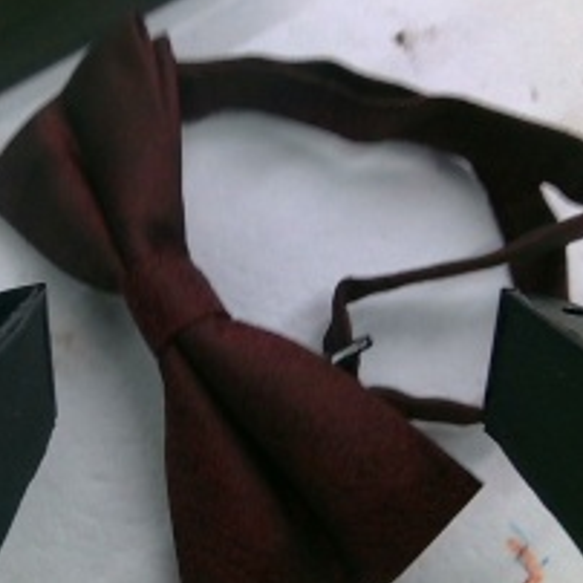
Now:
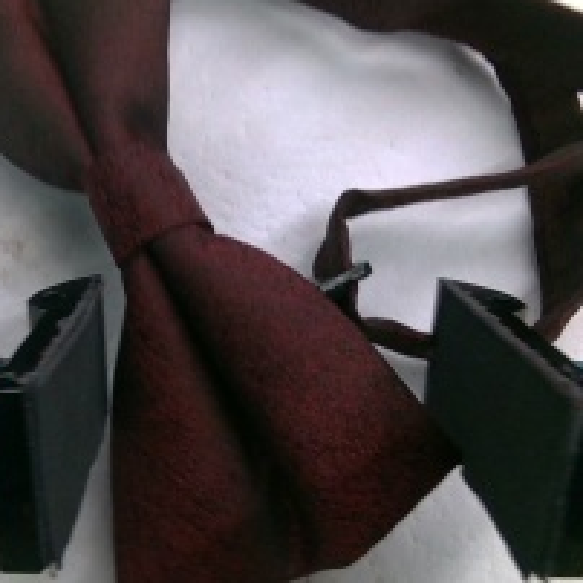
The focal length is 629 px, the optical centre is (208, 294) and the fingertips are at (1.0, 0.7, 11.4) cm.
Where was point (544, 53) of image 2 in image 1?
[509, 153]
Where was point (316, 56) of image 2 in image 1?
[314, 165]
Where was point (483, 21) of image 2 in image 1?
[453, 130]
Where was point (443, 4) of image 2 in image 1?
[418, 119]
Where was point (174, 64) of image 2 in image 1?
[190, 183]
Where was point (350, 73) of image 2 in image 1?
[344, 177]
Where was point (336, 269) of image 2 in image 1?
[340, 344]
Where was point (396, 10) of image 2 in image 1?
[380, 124]
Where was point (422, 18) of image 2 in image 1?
[403, 129]
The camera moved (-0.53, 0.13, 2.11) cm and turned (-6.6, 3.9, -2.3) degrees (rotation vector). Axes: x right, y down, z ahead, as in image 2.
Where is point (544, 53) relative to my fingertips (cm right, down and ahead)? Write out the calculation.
Same point in image 1: (509, 153)
Lens distortion: small
Without the rotation = (509, 153) rotated by (6.6, -3.9, 2.3) degrees = (473, 92)
Shift in x = 473 - 544 = -71 px
Pixels from centre = 473 - 208 = 265 px
Depth = (focal length * move right - pixels from centre * move ahead) / shift = (629 * (-0.53) - 265 * 2.11) / (-71) = (-333.37 - 559.15) / (-71) = -892.52 / (-71) = 12.6 cm
Right of the camera = (x - centre x) * depth / focal length = (544 - 208) * 12.6 / 629 = 6.7 cm
Down from the camera = (y - centre y) * depth / focal length = (53 - 294) * 12.6 / 629 = -4.8 cm
Offset = (right, down, depth) - fingertips = (6.7, -4.8, 12.6) - (1.0, 0.7, 11.4) = (5.7, -5.5, 1.2) cm
Between the fingers? no
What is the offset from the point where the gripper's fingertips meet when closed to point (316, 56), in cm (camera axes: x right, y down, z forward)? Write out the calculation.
Same point in image 1: (314, 165)
Lens distortion: small
Without the rotation = (314, 165) rotated by (6.6, -3.9, 2.3) degrees = (280, 93)
Shift in y = 93 - 56 = 37 px
Pixels from centre = 93 - 294 = -201 px
Depth = (focal length * move down - pixels from centre * move ahead) / shift = (629 * 0.13 - (-201) * 2.11) / 37 = (81.77 - (-424.11)) / 37 = 505.88 / 37 = 13.7 cm
Right of the camera = (x - centre x) * depth / focal length = (316 - 208) * 13.7 / 629 = 2.4 cm
Down from the camera = (y - centre y) * depth / focal length = (56 - 294) * 13.7 / 629 = -5.2 cm
Offset = (right, down, depth) - fingertips = (2.4, -5.2, 13.7) - (1.0, 0.7, 11.4) = (1.4, -5.9, 2.3) cm
Between the fingers? no
